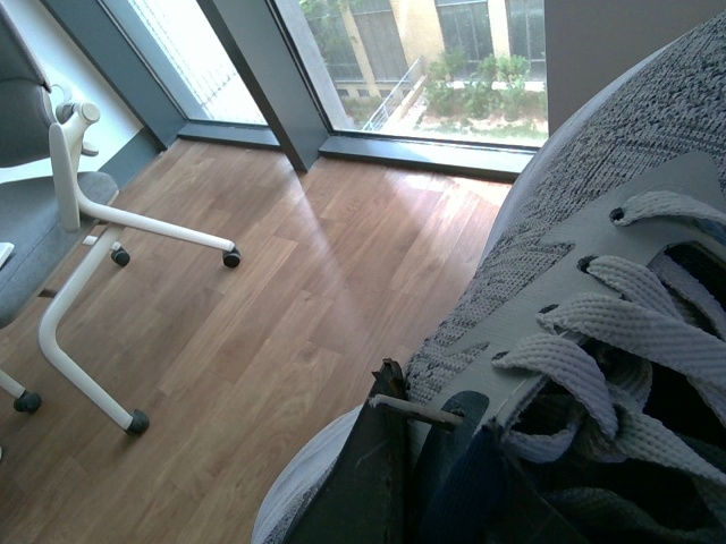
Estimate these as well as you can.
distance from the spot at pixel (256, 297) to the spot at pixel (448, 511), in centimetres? ~115.4 cm
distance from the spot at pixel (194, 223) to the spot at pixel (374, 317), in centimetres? ~80.6 cm
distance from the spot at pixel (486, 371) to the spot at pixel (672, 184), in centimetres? ~6.2 cm
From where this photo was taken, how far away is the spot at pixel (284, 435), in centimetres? ~90.4 cm
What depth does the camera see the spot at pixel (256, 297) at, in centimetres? ~117.9 cm
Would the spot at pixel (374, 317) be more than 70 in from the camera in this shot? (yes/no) No
